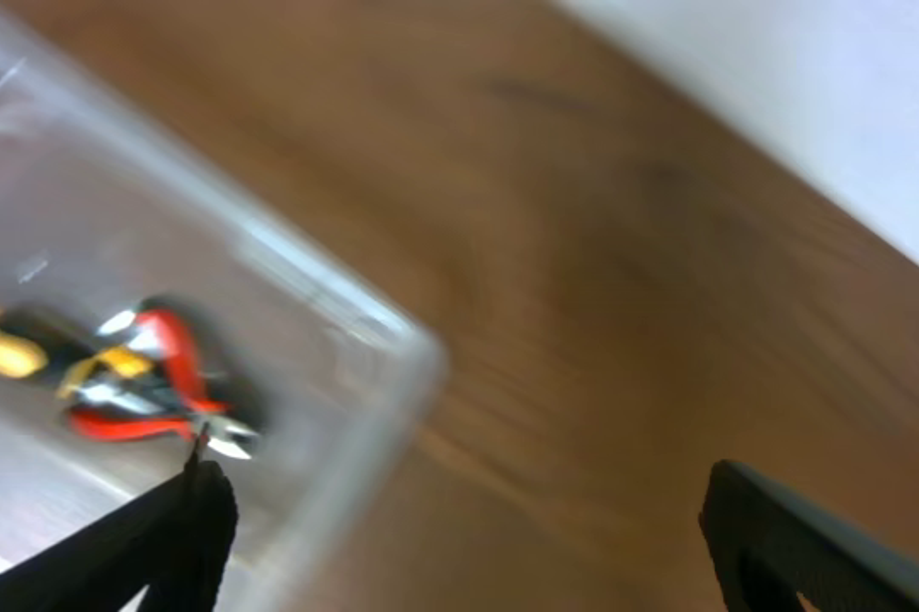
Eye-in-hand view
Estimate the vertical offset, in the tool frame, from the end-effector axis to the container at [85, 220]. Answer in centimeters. Down 2.4 centimeters
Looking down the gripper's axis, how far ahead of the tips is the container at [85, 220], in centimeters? Approx. 26.1 centimeters
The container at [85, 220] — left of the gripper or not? Yep
